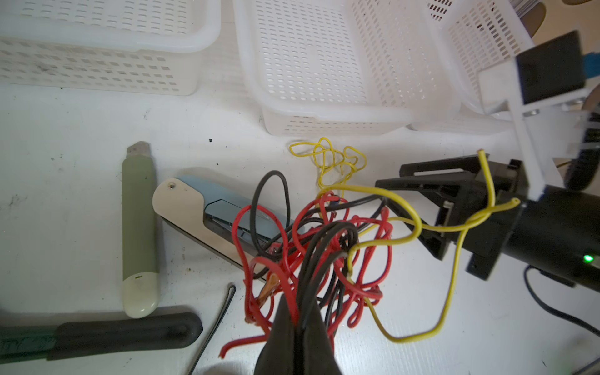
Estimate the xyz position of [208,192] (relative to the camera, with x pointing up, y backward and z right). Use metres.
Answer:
(-0.005, -0.210, -0.091)

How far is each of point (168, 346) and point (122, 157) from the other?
186mm

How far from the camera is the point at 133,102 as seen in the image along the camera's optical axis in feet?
0.822

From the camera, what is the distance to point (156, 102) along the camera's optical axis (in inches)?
10.18

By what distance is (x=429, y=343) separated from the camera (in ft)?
0.862

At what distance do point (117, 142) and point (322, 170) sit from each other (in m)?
0.241

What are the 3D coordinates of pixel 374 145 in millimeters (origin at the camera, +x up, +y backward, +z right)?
(62, -337, 120)

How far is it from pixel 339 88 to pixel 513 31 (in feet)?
1.182

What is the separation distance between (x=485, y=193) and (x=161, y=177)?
300 millimetres

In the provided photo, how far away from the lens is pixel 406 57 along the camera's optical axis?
12.20 inches

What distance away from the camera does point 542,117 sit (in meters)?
0.134

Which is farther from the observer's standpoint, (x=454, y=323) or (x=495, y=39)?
(x=495, y=39)

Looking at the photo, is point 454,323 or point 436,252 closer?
point 436,252

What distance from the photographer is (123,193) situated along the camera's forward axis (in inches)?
8.21

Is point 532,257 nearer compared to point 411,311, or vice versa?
point 532,257

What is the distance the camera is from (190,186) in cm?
20.4

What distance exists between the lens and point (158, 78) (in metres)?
0.223
